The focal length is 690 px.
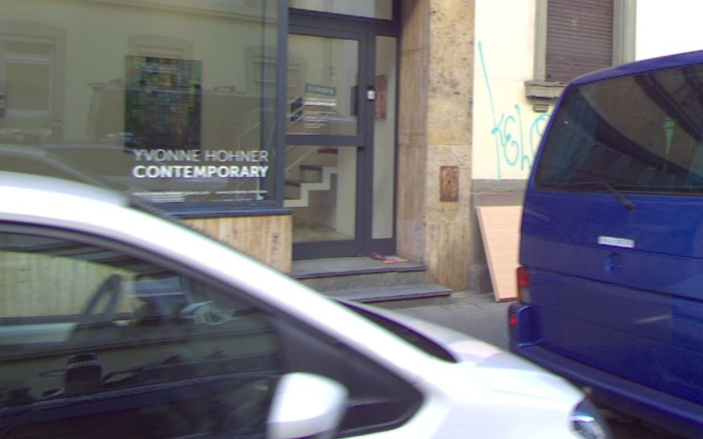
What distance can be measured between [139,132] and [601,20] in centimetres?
657

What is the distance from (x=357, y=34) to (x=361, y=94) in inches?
21.5

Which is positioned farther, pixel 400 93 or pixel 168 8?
pixel 168 8

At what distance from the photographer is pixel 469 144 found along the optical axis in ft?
21.2

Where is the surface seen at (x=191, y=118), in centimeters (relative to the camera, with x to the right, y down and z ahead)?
(-234, -146, 1054)

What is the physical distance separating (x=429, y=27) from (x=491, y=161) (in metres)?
1.38

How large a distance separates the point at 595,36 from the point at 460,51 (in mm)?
1888

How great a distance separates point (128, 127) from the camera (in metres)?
10.1

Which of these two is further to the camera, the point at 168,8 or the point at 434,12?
the point at 168,8

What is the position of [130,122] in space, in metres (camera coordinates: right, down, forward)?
(-3.10, -1.34, 10.19)

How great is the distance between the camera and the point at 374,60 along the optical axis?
728 cm

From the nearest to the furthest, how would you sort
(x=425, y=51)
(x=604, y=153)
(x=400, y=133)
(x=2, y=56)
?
1. (x=604, y=153)
2. (x=425, y=51)
3. (x=400, y=133)
4. (x=2, y=56)

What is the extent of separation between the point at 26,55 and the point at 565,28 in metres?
7.06

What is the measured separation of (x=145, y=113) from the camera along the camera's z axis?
1025 cm

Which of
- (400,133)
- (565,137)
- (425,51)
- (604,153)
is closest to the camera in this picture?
(604,153)

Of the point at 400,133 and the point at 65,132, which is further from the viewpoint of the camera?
the point at 65,132

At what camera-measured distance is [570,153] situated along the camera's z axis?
3.31m

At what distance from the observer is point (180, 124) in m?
10.4

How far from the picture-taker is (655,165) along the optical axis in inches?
114

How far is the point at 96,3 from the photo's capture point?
9884 mm

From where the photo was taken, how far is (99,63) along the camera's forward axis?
394 inches

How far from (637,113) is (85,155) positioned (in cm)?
866

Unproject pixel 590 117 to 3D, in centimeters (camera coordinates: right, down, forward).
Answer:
(118, -48, 328)
